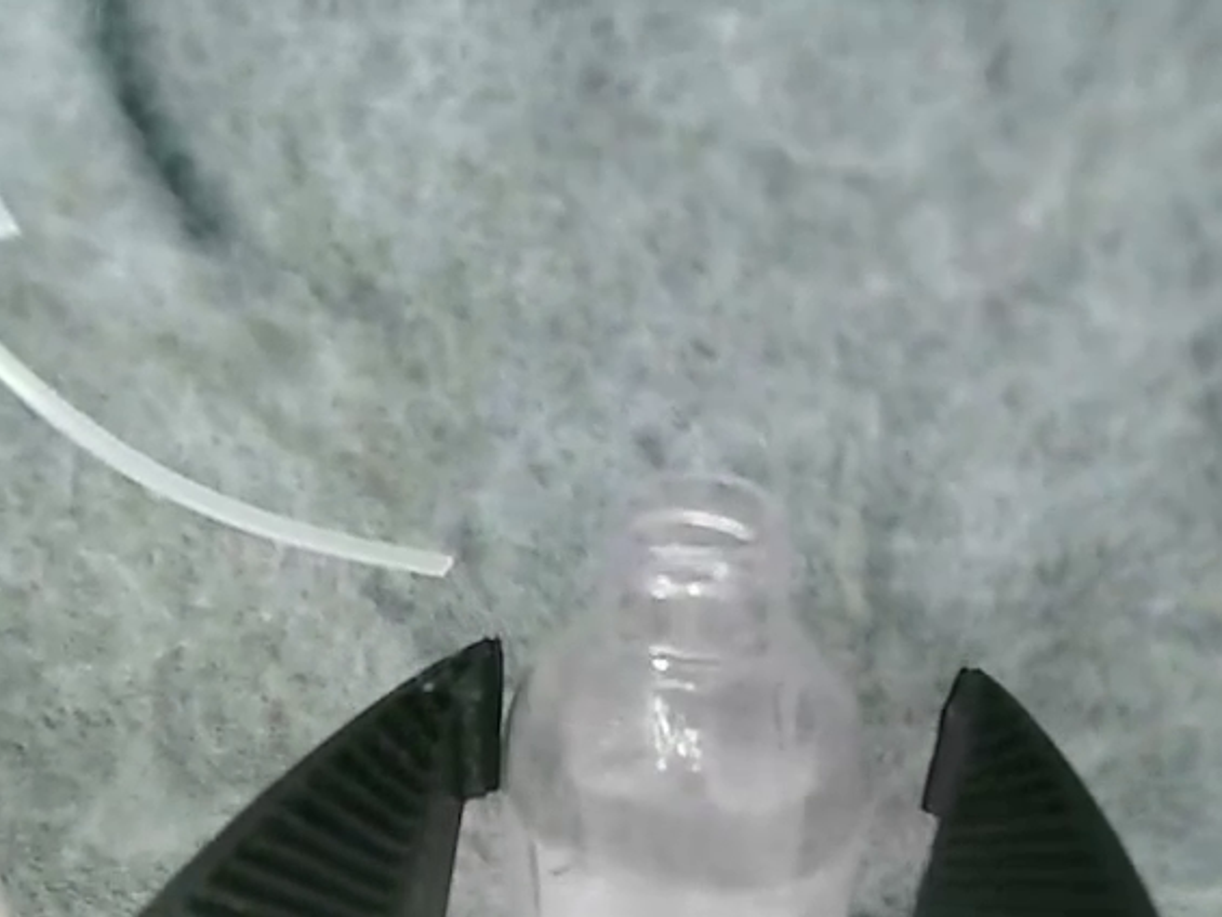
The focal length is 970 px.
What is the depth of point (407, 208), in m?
0.11
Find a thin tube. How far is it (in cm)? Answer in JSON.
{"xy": [213, 500], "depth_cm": 13.5}
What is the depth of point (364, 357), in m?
0.12
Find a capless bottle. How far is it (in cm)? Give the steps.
Pixel: (684, 736)
Edge pixels: (507, 756), (861, 756)
Apparent span = 861 - 507 = 354 px
True span ≈ 4.6 cm
Distance = focal length × true span / apparent span = 970 × 4.6 / 354 = 12.6 cm
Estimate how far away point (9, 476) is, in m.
0.14
